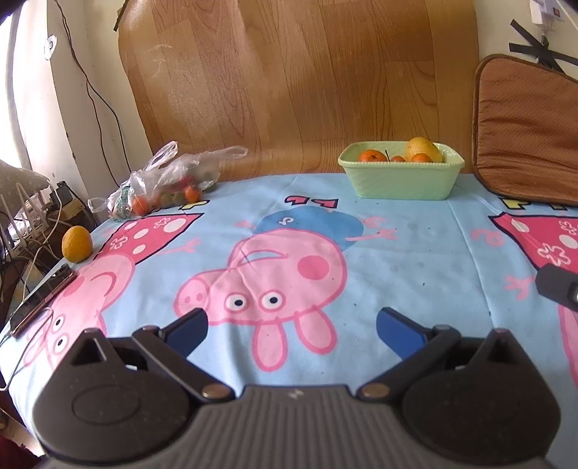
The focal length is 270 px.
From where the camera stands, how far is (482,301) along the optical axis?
0.168m

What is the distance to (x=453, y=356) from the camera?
7.6 cm

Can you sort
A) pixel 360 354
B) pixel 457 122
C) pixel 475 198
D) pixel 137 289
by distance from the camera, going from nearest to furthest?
pixel 360 354
pixel 137 289
pixel 475 198
pixel 457 122

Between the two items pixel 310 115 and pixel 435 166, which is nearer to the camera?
pixel 435 166

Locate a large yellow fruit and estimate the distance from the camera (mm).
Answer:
[422, 148], 363 mm

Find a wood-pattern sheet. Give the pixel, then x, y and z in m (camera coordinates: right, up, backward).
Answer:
[296, 83], at (0.002, 0.298, -0.424)

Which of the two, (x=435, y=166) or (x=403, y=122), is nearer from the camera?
(x=435, y=166)

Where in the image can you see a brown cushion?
[527, 126]

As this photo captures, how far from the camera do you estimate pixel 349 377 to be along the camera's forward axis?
150mm

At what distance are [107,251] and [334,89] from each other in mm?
481

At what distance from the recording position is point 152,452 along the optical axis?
34 mm

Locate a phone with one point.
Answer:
(41,299)

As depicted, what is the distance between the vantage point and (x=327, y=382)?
150 millimetres

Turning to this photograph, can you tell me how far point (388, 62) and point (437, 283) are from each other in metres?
0.376

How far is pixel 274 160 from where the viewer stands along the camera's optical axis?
0.527 metres

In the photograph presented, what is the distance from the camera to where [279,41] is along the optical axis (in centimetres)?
37.8

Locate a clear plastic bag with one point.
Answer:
(169, 180)

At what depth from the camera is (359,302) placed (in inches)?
7.84

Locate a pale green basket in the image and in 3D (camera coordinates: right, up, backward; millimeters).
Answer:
[399, 180], at (129, 84, -311)

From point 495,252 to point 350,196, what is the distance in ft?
0.676

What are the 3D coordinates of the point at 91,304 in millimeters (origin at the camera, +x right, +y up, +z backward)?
(-246, -68, -251)

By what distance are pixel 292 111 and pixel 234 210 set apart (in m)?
0.232

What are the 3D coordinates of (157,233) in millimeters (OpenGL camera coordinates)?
(-213, 21, -375)
